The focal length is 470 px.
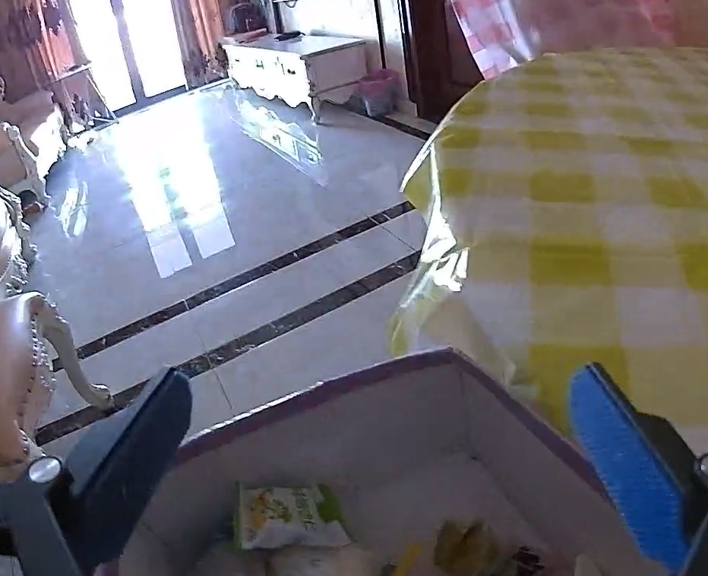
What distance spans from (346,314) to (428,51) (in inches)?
73.32

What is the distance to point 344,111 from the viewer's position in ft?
10.321

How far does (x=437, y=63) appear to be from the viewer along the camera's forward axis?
2571 millimetres

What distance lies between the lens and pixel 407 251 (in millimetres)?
1731

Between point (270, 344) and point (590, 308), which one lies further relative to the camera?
point (270, 344)

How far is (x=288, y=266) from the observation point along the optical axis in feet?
5.818

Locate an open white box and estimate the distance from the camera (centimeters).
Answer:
(354,402), 30.1 centimeters

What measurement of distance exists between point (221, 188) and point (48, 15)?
341.8 cm

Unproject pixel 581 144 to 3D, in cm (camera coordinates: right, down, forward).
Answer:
(25.0, -15.5, 45.4)

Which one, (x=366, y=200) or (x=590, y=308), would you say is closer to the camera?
(x=590, y=308)

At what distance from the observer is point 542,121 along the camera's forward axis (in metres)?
0.517

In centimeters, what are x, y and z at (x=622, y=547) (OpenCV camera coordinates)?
(13.2, 13.7, 18.3)

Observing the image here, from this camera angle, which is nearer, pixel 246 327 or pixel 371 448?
pixel 371 448

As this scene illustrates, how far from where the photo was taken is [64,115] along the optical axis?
3906 millimetres

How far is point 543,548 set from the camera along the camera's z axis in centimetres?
24.8

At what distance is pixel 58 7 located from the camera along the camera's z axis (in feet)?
11.278

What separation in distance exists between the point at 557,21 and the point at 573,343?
1211mm

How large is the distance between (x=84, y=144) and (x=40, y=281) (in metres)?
2.507
